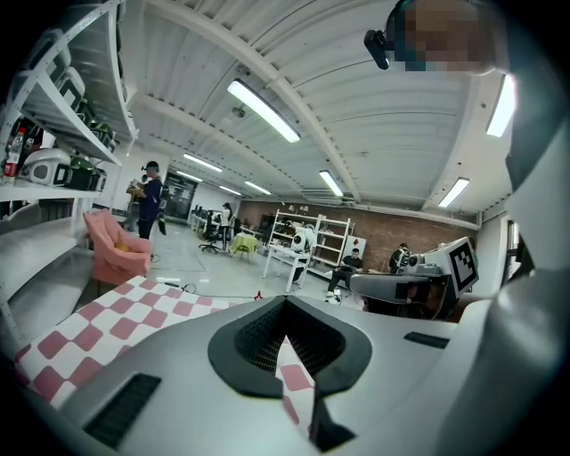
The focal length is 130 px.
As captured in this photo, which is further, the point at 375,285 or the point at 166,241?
the point at 166,241

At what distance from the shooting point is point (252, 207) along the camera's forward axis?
629.3cm

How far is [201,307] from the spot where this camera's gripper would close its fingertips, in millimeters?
561

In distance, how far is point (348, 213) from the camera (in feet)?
14.249

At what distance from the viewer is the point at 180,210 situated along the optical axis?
4680 millimetres

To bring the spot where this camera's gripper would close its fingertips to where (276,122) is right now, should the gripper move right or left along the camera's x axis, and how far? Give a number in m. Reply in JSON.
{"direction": "left", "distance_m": 0.110}

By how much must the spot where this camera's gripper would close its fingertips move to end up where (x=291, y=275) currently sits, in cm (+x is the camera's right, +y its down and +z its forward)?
(14.7, 88.1, 248.5)

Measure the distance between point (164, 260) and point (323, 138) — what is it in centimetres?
368.8

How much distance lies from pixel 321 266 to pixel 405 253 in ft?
8.803

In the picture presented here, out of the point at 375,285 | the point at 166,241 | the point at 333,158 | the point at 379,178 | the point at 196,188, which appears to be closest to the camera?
the point at 375,285

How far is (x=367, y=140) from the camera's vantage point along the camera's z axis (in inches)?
69.48

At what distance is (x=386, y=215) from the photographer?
3.577m

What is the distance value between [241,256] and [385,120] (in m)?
4.702

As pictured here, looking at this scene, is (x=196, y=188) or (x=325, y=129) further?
(x=196, y=188)

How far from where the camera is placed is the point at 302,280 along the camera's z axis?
308.8cm

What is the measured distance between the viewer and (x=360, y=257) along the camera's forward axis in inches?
137.32

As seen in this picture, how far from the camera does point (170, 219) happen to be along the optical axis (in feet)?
14.775

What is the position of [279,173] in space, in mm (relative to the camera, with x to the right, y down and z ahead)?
(-149, -1765, 4070)

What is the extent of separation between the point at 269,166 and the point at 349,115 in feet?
8.801

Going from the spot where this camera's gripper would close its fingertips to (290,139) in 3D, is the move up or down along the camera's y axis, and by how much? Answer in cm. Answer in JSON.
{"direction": "up", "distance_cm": 146.2}

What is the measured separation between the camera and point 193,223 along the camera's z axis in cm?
510.7

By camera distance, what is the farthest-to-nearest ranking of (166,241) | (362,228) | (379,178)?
(362,228) > (166,241) > (379,178)

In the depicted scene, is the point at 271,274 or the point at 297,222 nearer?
the point at 271,274

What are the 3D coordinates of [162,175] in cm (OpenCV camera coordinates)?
(-454.6, -202.6, 382.8)

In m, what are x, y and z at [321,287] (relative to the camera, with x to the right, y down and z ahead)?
(1.000, 1.538, 3.307)

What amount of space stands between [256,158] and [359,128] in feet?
8.661

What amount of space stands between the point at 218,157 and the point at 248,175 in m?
1.317
